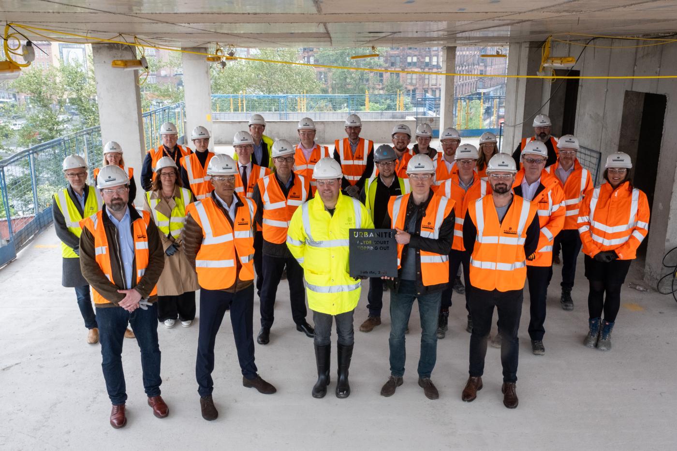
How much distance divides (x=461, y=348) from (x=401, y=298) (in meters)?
1.37

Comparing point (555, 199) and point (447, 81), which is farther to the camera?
point (447, 81)

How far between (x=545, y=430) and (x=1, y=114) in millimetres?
32048

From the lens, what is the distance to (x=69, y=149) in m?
11.1

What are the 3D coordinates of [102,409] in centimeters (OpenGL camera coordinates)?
(-190, -148, -438)

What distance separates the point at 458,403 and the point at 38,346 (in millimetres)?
4081

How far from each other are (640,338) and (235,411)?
4.07 metres

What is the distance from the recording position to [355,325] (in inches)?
232

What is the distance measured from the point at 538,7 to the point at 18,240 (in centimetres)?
807

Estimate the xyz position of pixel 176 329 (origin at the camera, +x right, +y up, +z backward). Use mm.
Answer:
(-1715, -1099, -5762)

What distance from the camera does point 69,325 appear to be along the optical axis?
19.3ft

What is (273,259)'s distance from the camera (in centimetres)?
534

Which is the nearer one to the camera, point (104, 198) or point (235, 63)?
point (104, 198)

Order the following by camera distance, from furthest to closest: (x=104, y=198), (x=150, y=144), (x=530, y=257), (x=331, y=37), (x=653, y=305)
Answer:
(x=150, y=144) → (x=331, y=37) → (x=653, y=305) → (x=530, y=257) → (x=104, y=198)

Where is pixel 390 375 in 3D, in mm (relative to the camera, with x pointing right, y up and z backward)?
(447, -1293, -4688)

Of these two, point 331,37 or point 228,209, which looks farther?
point 331,37

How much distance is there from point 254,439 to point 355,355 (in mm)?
1475

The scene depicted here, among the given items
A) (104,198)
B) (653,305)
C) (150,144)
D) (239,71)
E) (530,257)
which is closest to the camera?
(104,198)

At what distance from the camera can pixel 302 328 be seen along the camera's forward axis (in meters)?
5.66

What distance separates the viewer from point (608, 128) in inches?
337

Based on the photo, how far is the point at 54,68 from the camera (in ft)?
82.0

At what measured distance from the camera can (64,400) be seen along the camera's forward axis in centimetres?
449

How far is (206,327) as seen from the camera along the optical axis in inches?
166
